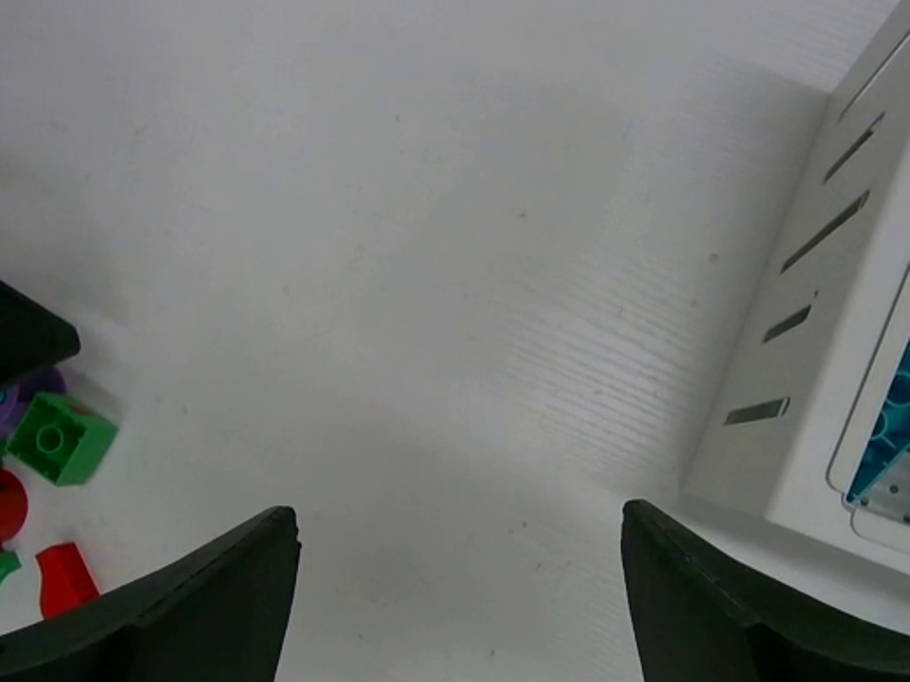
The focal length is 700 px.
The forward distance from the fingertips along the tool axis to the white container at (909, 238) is 7 cm.
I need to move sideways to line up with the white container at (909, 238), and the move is 11 cm to the right.
